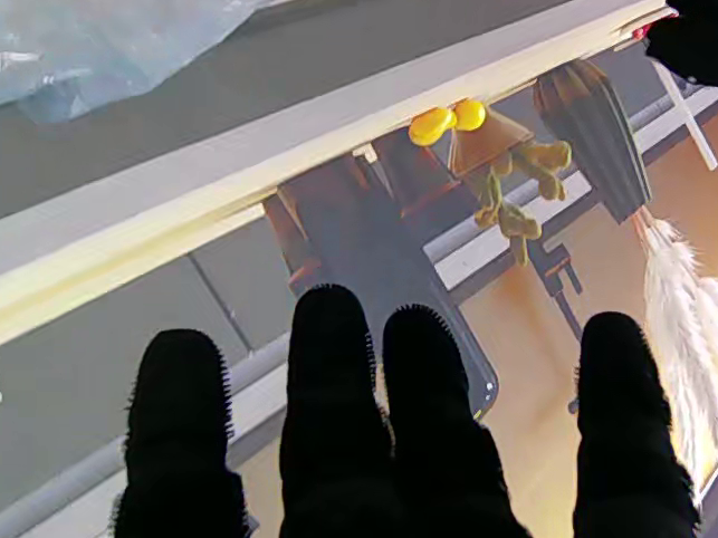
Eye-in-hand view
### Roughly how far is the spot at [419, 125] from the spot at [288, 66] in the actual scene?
12.5 centimeters

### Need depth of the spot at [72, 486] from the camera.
41.0 centimeters

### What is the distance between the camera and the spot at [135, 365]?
43.7 centimeters

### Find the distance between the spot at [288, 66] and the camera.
52.9 centimeters

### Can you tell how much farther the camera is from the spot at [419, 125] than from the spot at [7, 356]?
15.1 centimeters

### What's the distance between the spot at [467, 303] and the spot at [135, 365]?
27.1 centimeters

